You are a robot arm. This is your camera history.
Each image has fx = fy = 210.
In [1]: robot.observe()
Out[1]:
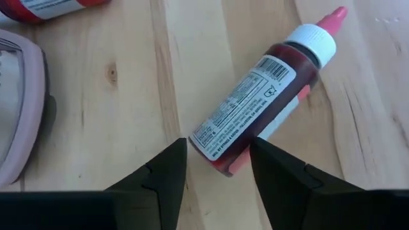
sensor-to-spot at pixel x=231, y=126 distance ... 106 mm
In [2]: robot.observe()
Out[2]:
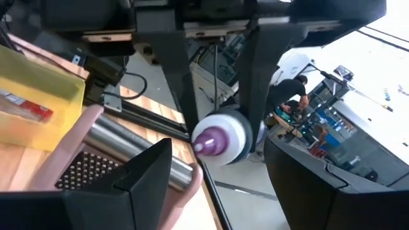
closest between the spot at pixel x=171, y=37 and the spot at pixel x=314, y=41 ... the spot at pixel x=171, y=37
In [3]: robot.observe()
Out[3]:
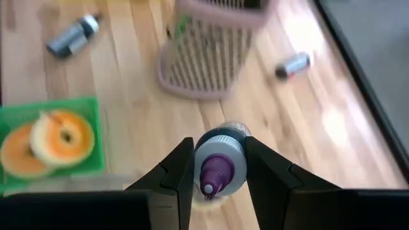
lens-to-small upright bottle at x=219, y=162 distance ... 91 mm
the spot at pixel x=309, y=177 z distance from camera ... 65 mm
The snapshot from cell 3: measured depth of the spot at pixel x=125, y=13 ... 438 mm
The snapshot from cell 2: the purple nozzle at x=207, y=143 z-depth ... 98 mm
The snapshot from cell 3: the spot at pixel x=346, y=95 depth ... 492 mm
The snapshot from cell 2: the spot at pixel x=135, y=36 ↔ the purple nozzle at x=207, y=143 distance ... 69 mm
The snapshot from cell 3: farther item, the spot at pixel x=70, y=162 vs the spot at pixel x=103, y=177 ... the spot at pixel x=103, y=177
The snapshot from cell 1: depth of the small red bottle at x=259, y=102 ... 106 mm
